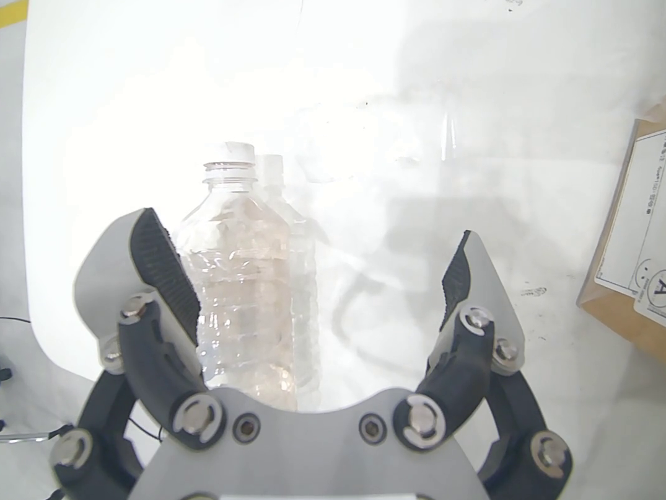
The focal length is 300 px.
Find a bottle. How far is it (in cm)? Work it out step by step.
Location: (269, 165)
Edges: (276, 155), (318, 389)
Size in pixels = sqrt((318 - 276)^2 + (389 - 155)^2) = 238 px
Real size ≈ 16.5 cm
Distance from the camera = focal length * real size / size in pixels = 300 * 16.5 / 238 = 20.8 cm
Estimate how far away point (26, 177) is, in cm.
27.2
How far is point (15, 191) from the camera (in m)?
1.19
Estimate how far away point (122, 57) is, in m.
0.23
